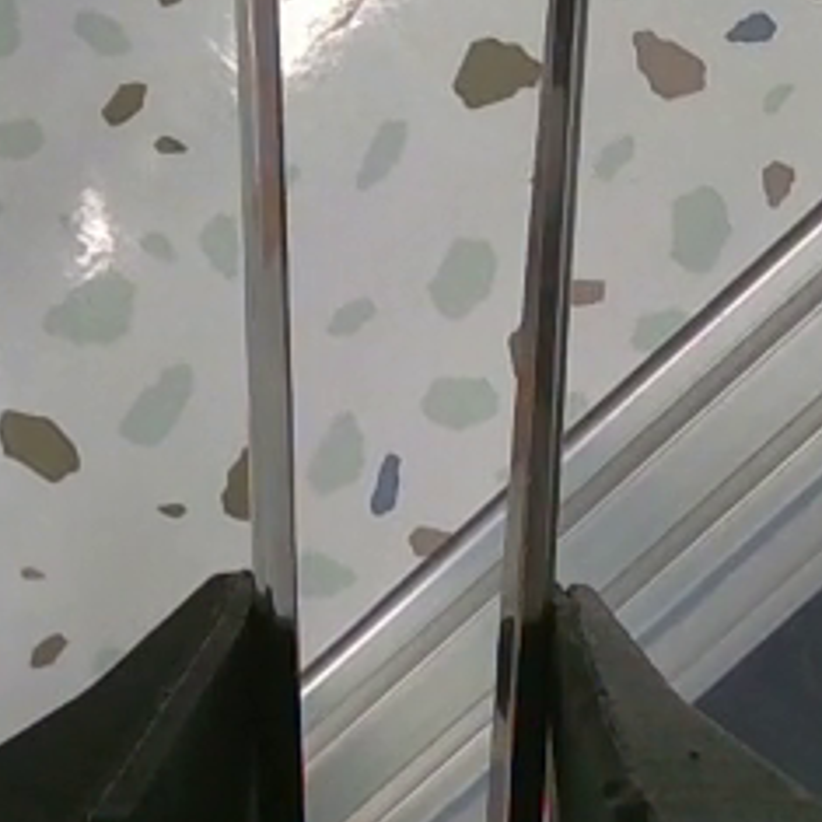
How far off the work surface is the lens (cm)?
The camera is at 28.3 cm.
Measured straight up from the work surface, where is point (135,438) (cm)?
Its height is 0.0 cm.
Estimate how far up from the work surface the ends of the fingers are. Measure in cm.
I'd estimate 15.9 cm.
